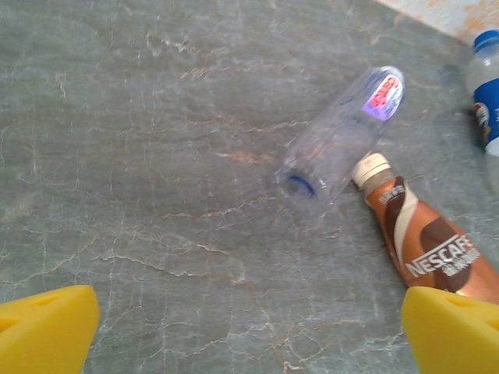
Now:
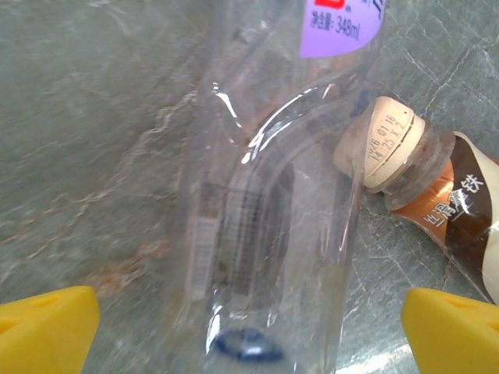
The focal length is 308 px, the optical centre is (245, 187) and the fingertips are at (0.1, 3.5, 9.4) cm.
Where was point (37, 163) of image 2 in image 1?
[244, 107]
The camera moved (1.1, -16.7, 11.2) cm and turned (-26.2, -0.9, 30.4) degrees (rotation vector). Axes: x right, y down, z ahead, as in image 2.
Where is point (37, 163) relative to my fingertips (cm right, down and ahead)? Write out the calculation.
In image 1: (244, 107)
Lens distortion: small
With the camera's turn undone = (244, 107) rotated by (26.2, 0.9, -30.4) degrees = (155, -55)
Disparity in y = -55 − 163 = -218 px
Pixels from centre = -55 − 187 = -242 px
Depth = (focal length × move down − pixels from centre × move ahead) / disparity = (308 × (-16.7) − (-242) × 11.2) / (-218) = (-5143.6 − (-2710.4)) / (-218) = -2433.2 / (-218) = 11.2 cm
Right of the camera = (x − centre x) × depth / focal length = (37 − 245) × 11.2 / 308 = -7.6 cm
Down from the camera = (y − centre y) × depth / focal length = (163 − 187) × 11.2 / 308 = -0.9 cm
Offset = (right, down, depth) − fingertips = (-7.6, -0.9, 11.2) − (0.1, 3.5, 9.4) = (-7.7, -4.4, 1.8) cm
Between the fingers? no
